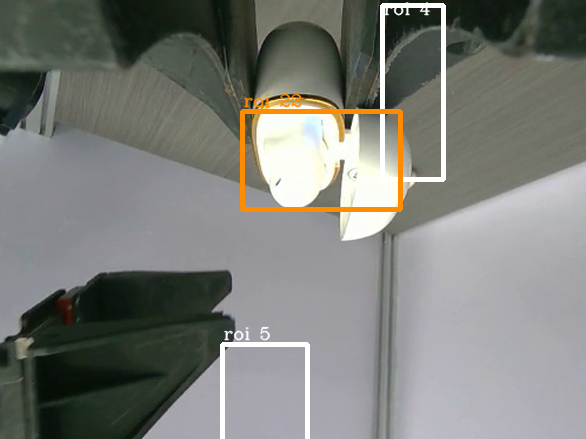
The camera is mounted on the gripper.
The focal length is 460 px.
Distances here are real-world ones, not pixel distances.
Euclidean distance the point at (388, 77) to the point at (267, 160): 4.0cm.
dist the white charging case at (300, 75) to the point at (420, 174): 68.6cm.
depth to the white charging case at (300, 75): 10.4cm.
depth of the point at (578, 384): 63.7cm.
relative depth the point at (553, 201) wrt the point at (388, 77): 65.0cm.
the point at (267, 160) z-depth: 11.6cm.
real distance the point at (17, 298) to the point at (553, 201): 84.0cm.
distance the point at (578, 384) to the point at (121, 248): 70.8cm.
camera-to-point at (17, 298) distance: 68.4cm.
